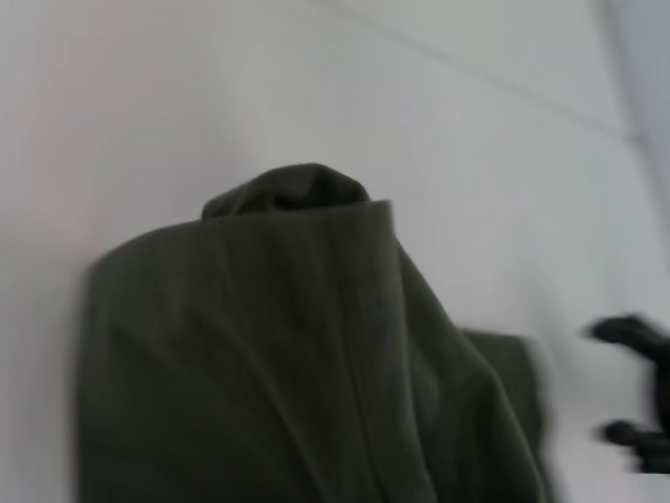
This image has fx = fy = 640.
farther from viewpoint point (622,351) vs point (379,63): Point (622,351)
farther from lens, point (395,130) or point (293,101): Point (395,130)
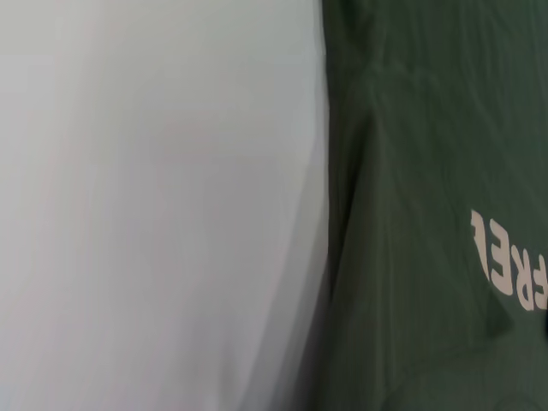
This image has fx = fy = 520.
farther from viewpoint point (77,241) vs point (390,151): Point (390,151)
farther from lens, point (396,159) or point (258,371): Point (396,159)
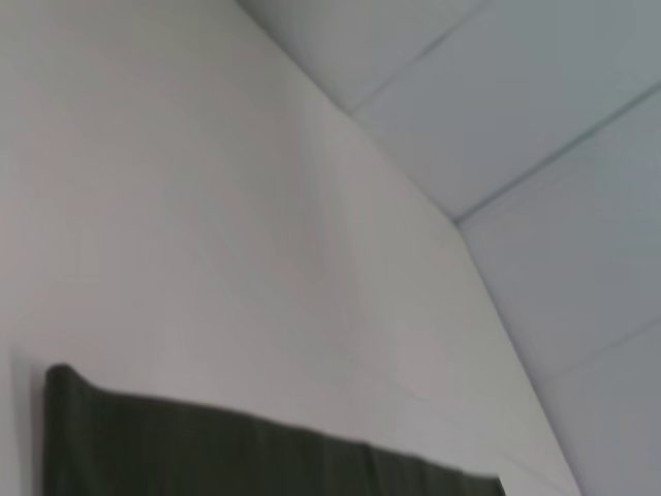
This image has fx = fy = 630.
farther from viewpoint point (203,479) vs point (573,305): Point (573,305)
farther from lens, point (470,393) or point (516,41): Point (516,41)
